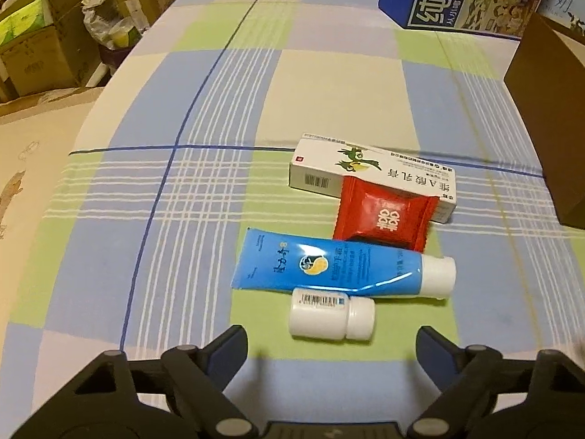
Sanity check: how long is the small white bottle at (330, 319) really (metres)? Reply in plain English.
Measured along its longest side, the small white bottle at (330, 319) is about 0.048 m.
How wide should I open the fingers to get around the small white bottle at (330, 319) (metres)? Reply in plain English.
The small white bottle at (330, 319) is approximately 0.027 m in width.
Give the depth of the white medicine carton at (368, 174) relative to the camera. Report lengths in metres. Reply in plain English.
The white medicine carton at (368, 174) sits 0.237 m from the camera.
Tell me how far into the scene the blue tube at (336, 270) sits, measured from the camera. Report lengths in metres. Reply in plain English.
From the viewpoint of this photo, the blue tube at (336, 270) is 0.212 m away.
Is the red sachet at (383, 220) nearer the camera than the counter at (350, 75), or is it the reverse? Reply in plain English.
In the depth comparison of the red sachet at (383, 220) and the counter at (350, 75), the closer one is the red sachet.
